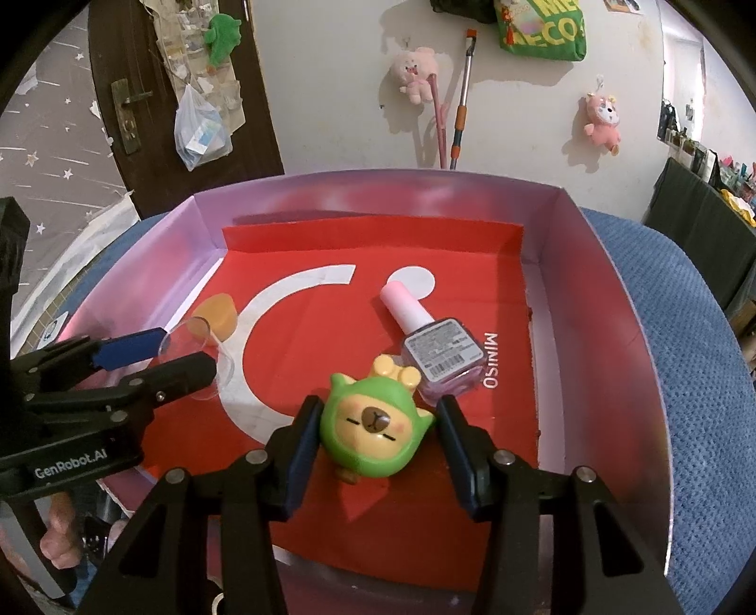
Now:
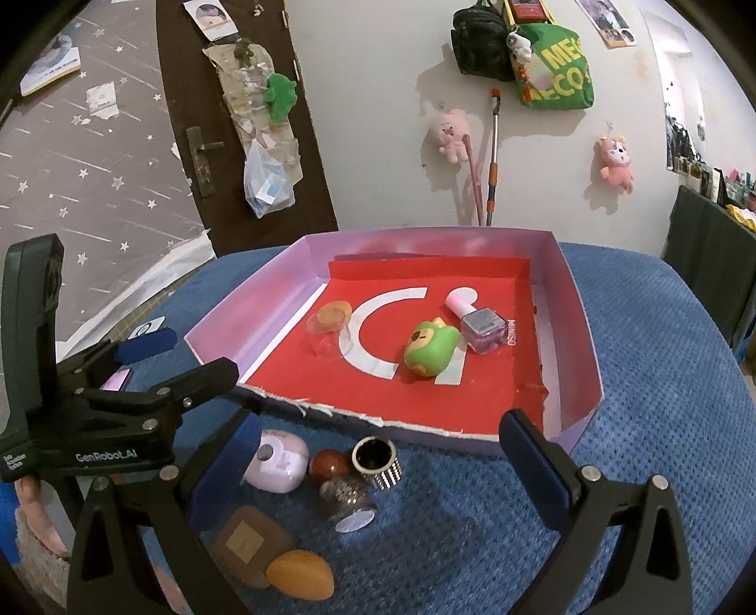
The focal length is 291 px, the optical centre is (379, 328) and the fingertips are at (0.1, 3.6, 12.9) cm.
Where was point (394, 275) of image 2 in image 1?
[311, 244]
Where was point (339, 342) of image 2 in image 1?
[217, 363]
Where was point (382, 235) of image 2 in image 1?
[303, 184]
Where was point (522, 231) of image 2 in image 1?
[515, 183]
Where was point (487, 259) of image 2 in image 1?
[453, 222]
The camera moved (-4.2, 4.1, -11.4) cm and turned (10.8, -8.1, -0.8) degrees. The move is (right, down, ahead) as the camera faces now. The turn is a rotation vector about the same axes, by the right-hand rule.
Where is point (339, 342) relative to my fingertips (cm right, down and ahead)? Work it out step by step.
Match in image 1: (217, 363)
Lens distortion: too large to triangulate
Depth by eye: about 27.6 cm
Right of the camera = (x - centre x) * depth / focal length = (339 - 379) * 27.6 / 291 = -3.8 cm
Down from the camera = (y - centre y) * depth / focal length = (342 - 328) * 27.6 / 291 = 1.3 cm
Offset = (right, down, depth) - fingertips = (-3.8, 1.3, 27.6) - (0.1, 3.6, 12.9) = (-3.9, -2.3, 14.7) cm
Would the fingertips close on that exact spot? no
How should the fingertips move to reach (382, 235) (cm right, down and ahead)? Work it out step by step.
Match in image 1: (303, 184)
Lens distortion: too large to triangulate
Depth by eye: about 33.4 cm
Right of the camera: about 0.5 cm
Down from the camera: about -11.2 cm
Offset = (right, down, depth) - fingertips = (0.5, -11.2, 33.4) - (0.1, 3.6, 12.9) = (0.4, -14.8, 20.5) cm
Would the fingertips close on that exact spot? no
